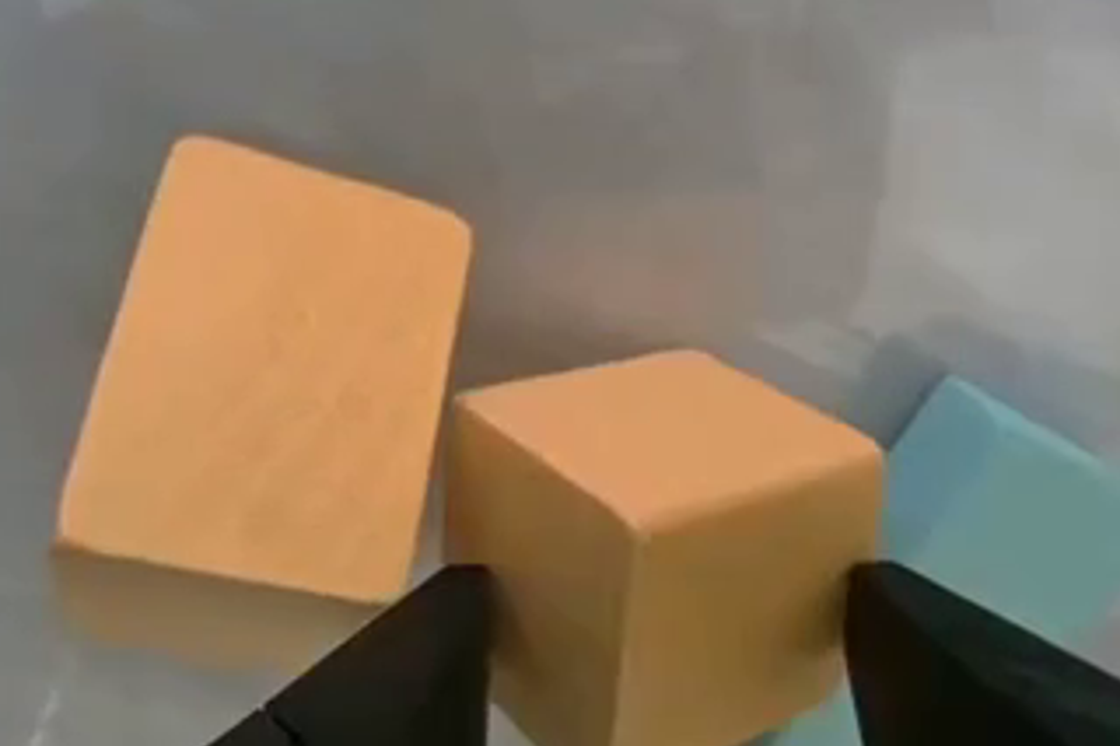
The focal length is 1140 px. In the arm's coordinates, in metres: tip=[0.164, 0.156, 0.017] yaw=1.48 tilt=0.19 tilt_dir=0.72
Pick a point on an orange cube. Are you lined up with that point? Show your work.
Orange cube: at (659, 541)
Where the gripper would land: (699, 628)
Error right in the image ≈ -0.006 m
Error up in the image ≈ 0.017 m
Image right, in the arm's axes = (cos(yaw), sin(yaw)) = (cos(1.48), sin(1.48)) = (0.091, 0.996)
Image up, in the arm's axes = (-sin(yaw), cos(yaw)) = (-0.996, 0.091)
Move = error right × image right + error up × image up = -0.006 × (0.091, 0.996) + 0.017 × (-0.996, 0.091) = (-0.017, -0.004) m
New position = tip + move = (0.164, 0.156) + (-0.017, -0.004) = (0.147, 0.152) m
Length of the move = √((-0.017)² + (-0.004)²) = 0.017 m
Lined up (within 0.02 m)? 0.017 < 0.02, so yes
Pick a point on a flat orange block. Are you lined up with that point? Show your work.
Flat orange block: at (264, 365)
Where the gripper would land: (699, 628)
Error right in the image ≈ -0.038 m
Error up in the image ≈ 0.027 m
Image right, in the arm's axes = (cos(yaw), sin(yaw)) = (cos(1.48), sin(1.48)) = (0.091, 0.996)
Image up, in the arm's axes = (-sin(yaw), cos(yaw)) = (-0.996, 0.091)
Move = error right × image right + error up × image up = -0.038 × (0.091, 0.996) + 0.027 × (-0.996, 0.091) = (-0.030, -0.035) m
New position = tip + move = (0.164, 0.156) + (-0.030, -0.035) = (0.134, 0.121) m
Length of the move = √((-0.030)² + (-0.035)²) = 0.046 m
Lined up (within 0.02 m)? 0.046 ≥ 0.02, so no
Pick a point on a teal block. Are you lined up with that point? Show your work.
Teal block: at (1013, 492)
Where the gripper would land: (699, 628)
Error right in the image ≈ 0.041 m
Error up in the image ≈ 0.002 m
Image right, in the arm's axes = (cos(yaw), sin(yaw)) = (cos(1.48), sin(1.48)) = (0.091, 0.996)
Image up, in the arm's axes = (-sin(yaw), cos(yaw)) = (-0.996, 0.091)
Move = error right × image right + error up × image up = 0.041 × (0.091, 0.996) + 0.002 × (-0.996, 0.091) = (0.002, 0.041) m
New position = tip + move = (0.164, 0.156) + (0.002, 0.041) = (0.166, 0.197) m
Length of the move = √(0.002² + 0.041²) = 0.041 m
Lined up (within 0.02 m)? 0.041 ≥ 0.02, so no
